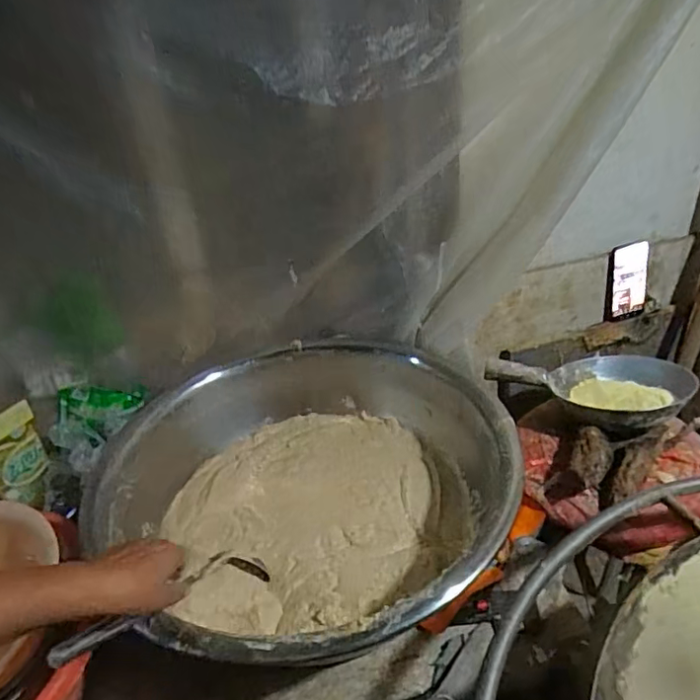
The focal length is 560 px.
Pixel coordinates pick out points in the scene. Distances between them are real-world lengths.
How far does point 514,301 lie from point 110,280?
74.3cm

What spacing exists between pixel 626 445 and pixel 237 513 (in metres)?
0.627

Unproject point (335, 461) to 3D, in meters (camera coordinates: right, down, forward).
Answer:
(-0.025, 0.195, 0.974)

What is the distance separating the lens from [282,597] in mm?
790

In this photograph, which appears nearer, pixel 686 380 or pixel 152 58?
pixel 152 58

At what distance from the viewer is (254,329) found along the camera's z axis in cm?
102.8

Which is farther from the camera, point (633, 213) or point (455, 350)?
point (633, 213)

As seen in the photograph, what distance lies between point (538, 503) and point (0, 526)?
738 mm

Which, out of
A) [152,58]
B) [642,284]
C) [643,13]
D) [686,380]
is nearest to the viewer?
[152,58]

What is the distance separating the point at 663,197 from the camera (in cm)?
106.8

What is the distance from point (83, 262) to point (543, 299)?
0.839m

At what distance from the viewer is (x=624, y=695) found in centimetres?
45.6

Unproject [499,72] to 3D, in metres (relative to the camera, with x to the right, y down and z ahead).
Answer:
(0.221, -0.407, 0.845)

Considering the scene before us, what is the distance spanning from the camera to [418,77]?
2.717 feet

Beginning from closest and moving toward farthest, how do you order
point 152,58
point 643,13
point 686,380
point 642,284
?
point 152,58, point 643,13, point 686,380, point 642,284

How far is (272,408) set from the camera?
1.057 metres

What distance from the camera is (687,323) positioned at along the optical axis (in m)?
1.171

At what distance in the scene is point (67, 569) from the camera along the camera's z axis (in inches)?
19.49

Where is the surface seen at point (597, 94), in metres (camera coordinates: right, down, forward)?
(0.395, -0.405, 0.904)

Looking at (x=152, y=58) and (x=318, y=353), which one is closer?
(x=152, y=58)

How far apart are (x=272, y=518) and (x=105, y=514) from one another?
0.803ft

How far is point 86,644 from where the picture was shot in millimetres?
516

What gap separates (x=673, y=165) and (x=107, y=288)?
1.031 m
